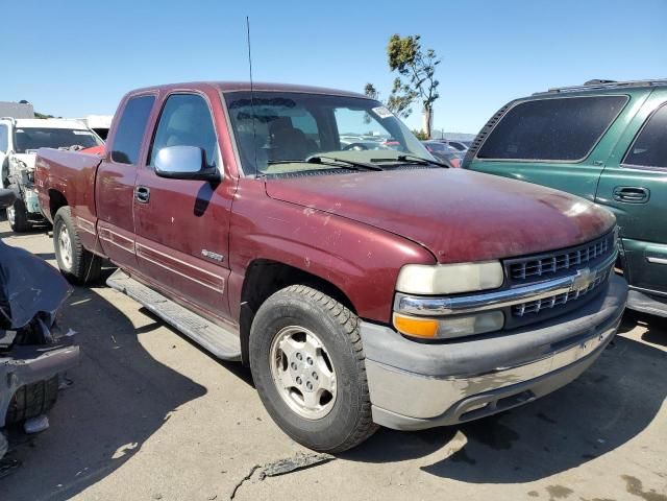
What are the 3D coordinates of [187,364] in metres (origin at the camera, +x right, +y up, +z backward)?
(-1.05, -0.82, -3.71)

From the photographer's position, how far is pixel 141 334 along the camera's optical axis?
427 cm

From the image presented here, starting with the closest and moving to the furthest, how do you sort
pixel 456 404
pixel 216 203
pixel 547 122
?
pixel 456 404
pixel 216 203
pixel 547 122

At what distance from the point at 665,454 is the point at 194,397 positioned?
8.86ft

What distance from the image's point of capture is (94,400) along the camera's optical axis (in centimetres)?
321

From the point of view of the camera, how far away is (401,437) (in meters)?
2.88

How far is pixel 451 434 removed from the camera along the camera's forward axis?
2904mm

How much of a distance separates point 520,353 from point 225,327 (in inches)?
72.1

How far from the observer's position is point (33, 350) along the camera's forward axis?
2588 millimetres

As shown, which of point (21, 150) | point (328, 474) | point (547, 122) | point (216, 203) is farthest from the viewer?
point (21, 150)

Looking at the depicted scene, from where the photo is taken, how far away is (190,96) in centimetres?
356

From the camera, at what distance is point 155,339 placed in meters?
4.16

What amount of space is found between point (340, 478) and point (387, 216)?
130cm

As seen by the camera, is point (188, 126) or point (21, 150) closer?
point (188, 126)

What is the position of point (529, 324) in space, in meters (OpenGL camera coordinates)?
(0.88, -0.33, -2.31)

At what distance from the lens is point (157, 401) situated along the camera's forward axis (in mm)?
3205

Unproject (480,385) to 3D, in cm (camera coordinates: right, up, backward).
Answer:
(61, -56, -213)

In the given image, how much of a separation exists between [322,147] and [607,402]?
2436 mm

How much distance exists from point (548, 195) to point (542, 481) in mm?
1499

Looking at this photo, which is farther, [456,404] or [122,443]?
[122,443]

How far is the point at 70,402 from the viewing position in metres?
3.18

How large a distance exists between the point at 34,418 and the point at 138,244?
4.96 feet

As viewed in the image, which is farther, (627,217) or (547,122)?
(547,122)
